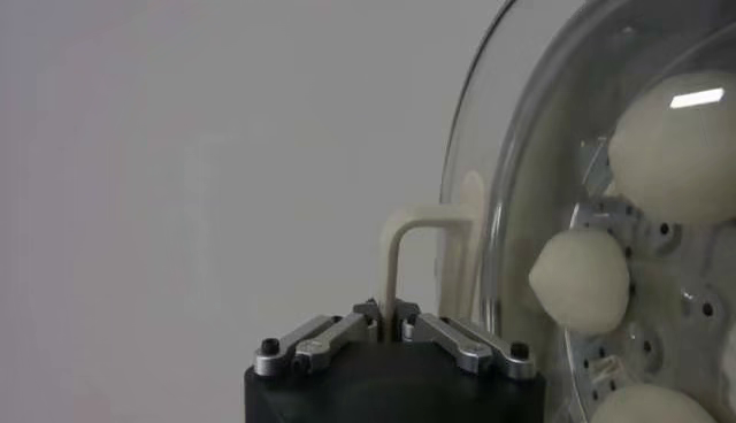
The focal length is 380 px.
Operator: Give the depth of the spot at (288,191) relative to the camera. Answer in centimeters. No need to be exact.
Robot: About 50 centimeters.
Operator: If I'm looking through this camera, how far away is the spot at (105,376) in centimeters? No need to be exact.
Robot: About 53 centimeters.
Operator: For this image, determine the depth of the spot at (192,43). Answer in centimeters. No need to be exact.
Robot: About 49 centimeters.
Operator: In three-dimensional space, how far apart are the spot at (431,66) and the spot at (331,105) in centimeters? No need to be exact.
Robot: About 14 centimeters.
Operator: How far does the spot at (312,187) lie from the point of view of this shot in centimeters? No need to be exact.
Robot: About 50 centimeters.
